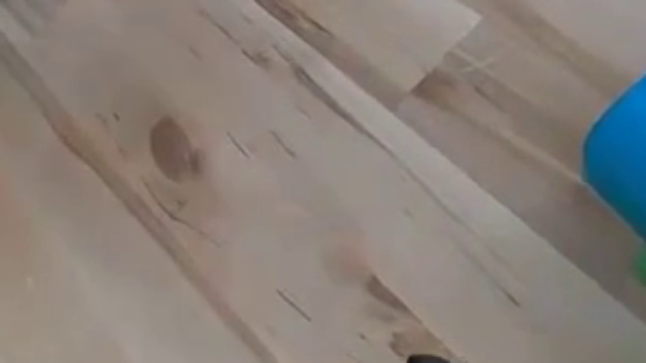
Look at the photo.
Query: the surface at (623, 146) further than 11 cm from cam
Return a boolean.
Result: True
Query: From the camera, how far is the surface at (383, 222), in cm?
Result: It's 24.3 cm away.
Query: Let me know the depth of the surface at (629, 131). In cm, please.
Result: Its depth is about 19.6 cm.
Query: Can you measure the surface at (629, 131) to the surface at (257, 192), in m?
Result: Somewhere around 0.123 m.
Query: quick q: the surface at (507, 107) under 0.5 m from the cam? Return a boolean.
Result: True
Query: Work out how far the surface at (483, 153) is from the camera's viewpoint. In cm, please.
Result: Approximately 24.1 cm.
